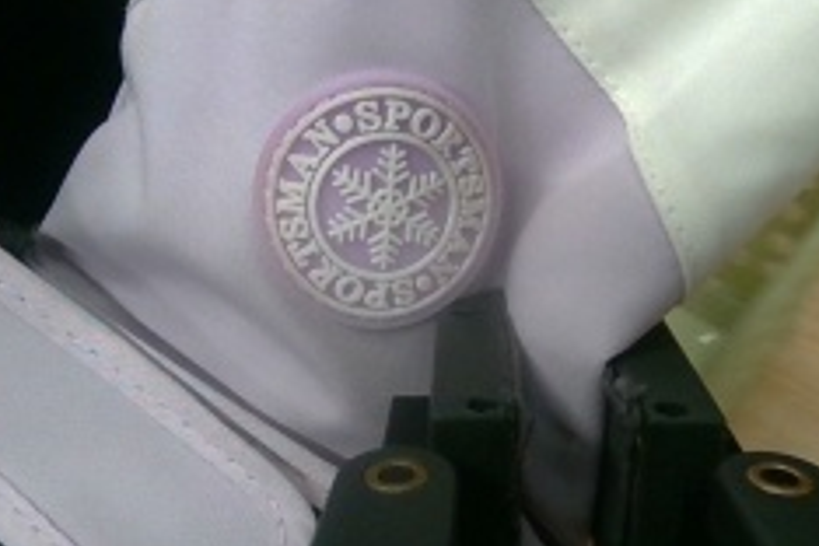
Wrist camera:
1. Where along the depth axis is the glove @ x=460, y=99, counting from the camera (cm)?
~8.8 centimetres
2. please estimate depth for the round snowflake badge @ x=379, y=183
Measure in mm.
~91 millimetres
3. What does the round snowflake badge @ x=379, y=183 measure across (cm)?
~2.8 centimetres
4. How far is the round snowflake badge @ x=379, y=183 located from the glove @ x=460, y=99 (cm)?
~1.4 centimetres
